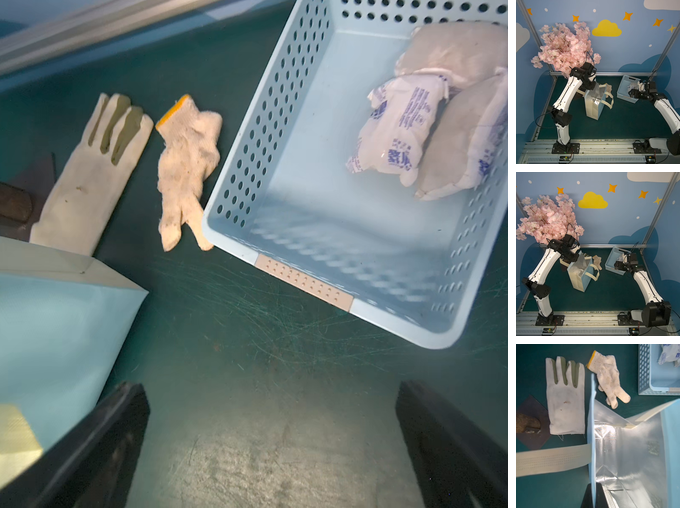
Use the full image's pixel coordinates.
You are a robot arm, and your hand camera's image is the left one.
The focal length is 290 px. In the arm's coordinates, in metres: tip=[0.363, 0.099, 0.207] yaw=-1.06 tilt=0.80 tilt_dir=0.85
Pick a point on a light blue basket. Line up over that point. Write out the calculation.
Light blue basket: at (257, 145)
Spot straight below the gripper: (333, 352)
Gap right in the picture ≈ -0.061 m
Gap up in the picture ≈ 0.191 m
Picture right, in the arm's axes = (cos(yaw), sin(yaw)) = (cos(-1.06), sin(-1.06)) = (0.489, -0.872)
Picture up, in the arm's axes = (-sin(yaw), cos(yaw)) = (0.872, 0.489)
Move = gap right × picture right + gap up × picture up = -0.061 × (0.489, -0.872) + 0.191 × (0.872, 0.489) = (0.137, 0.147) m
Goal = tip + move = (0.363, 0.099) + (0.137, 0.147) = (0.500, 0.246) m
Distance to move = √(0.137² + 0.147²) = 0.201 m
Lined up to begin with (within 0.02 m)? 0.201 ≥ 0.02, so no
